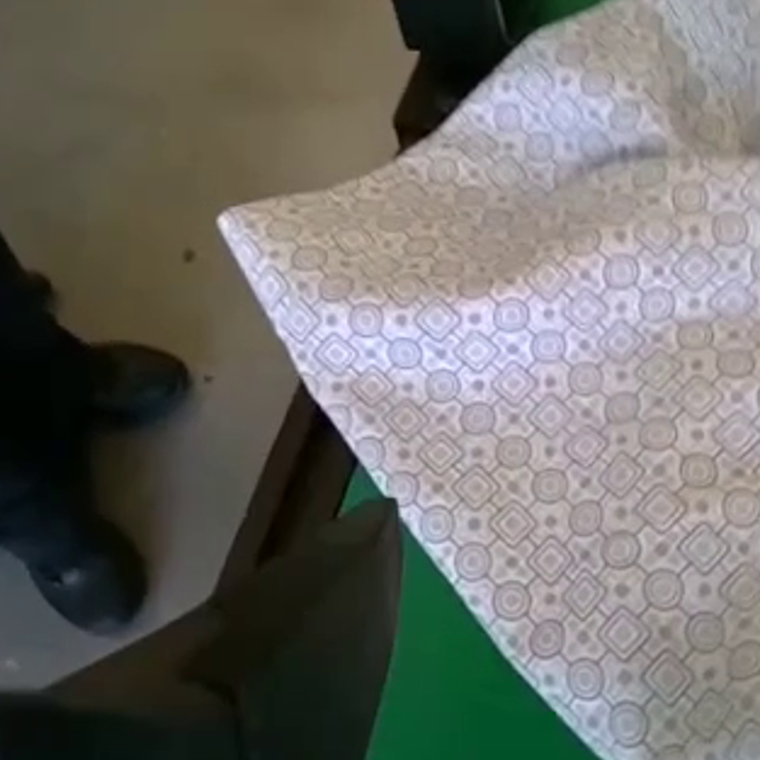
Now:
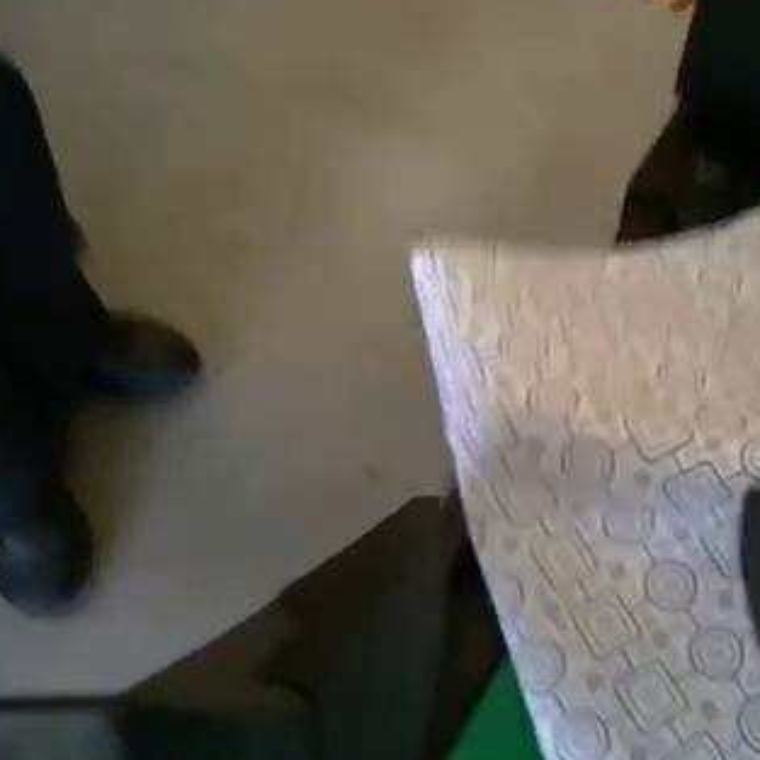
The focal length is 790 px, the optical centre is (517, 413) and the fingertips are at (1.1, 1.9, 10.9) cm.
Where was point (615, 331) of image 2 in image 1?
[371, 229]
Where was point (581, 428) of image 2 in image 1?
[356, 300]
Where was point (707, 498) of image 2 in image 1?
[445, 323]
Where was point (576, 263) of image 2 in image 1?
[339, 189]
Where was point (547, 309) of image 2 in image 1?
[321, 228]
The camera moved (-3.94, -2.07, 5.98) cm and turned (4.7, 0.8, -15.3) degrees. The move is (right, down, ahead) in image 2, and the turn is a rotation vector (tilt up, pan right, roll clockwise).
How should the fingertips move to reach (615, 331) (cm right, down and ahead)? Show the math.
In image 1: (371, 229)
Lens distortion: small
Without the rotation = (371, 229) rotated by (-4.7, -0.8, 15.3) degrees = (407, 262)
Parallax in x = 407 - 615 = -208 px
Pixels from centre = 407 - 517 = -110 px
Depth = (focal length * move right - pixels from centre * move ahead) / parallax = (790 * (-3.94) - (-110) * 5.98) / (-208) = (-3112.6 - (-657.8)) / (-208) = -2454.8 / (-208) = 11.8 cm
Right of the camera = (x - centre x) * depth / focal length = (615 - 517) * 11.8 / 790 = 1.5 cm
Down from the camera = (y - centre y) * depth / focal length = (331 - 413) * 11.8 / 790 = -1.2 cm
From the fingertips = (right, down, depth) - fingertips = (1.5, -1.2, 11.8) - (1.1, 1.9, 10.9) = (0.4, -3.1, 0.9) cm
Would closing now pinch that exact spot? no
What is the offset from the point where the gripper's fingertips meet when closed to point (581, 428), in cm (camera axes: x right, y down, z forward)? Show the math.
In image 1: (356, 300)
Lens distortion: small
Without the rotation = (356, 300) rotated by (-4.7, -0.8, 15.3) degrees = (373, 325)
Parallax in x = 373 - 581 = -208 px
Pixels from centre = 373 - 517 = -144 px
Depth = (focal length * move right - pixels from centre * move ahead) / parallax = (790 * (-3.94) - (-144) * 5.98) / (-208) = (-3112.6 - (-861.12)) / (-208) = -2251.48 / (-208) = 10.8 cm
Right of the camera = (x - centre x) * depth / focal length = (581 - 517) * 10.8 / 790 = 0.9 cm
Down from the camera = (y - centre y) * depth / focal length = (428 - 413) * 10.8 / 790 = 0.2 cm
From the fingertips = (right, down, depth) - fingertips = (0.9, 0.2, 10.8) - (1.1, 1.9, 10.9) = (-0.2, -1.7, -0.1) cm
Would closing now pinch that exact spot? maybe
